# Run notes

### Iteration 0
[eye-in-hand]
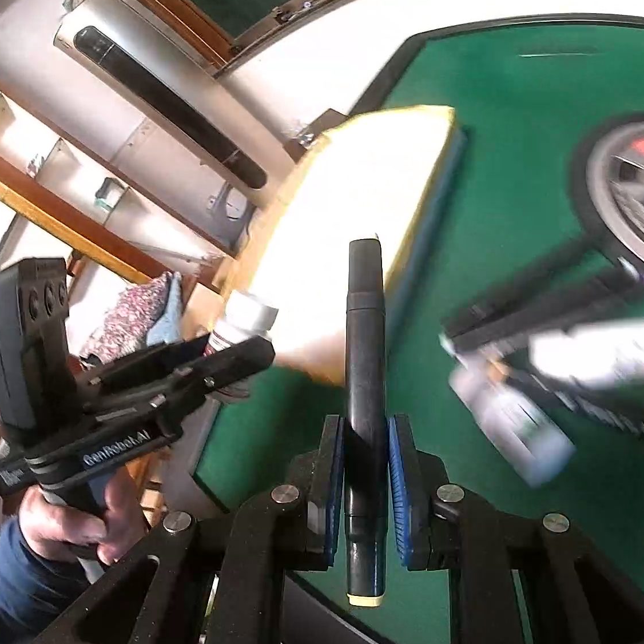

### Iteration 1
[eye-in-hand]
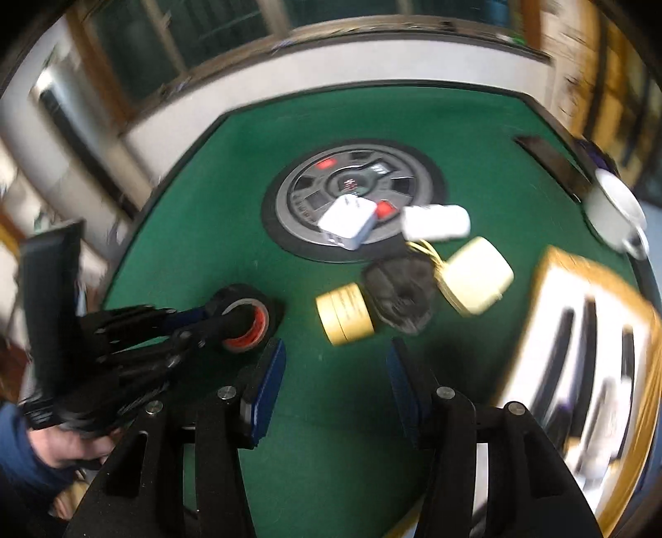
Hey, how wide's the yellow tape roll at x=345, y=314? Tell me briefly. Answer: The yellow tape roll at x=345, y=314: about 34 mm.
